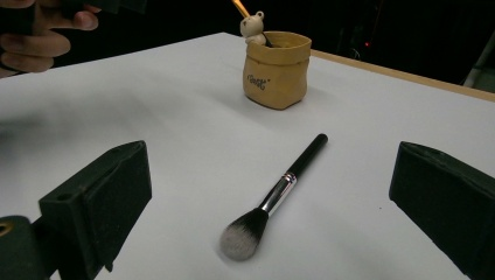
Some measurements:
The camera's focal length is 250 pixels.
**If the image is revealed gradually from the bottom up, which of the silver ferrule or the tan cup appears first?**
the silver ferrule

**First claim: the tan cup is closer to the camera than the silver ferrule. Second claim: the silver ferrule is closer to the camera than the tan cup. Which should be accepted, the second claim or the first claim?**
the second claim

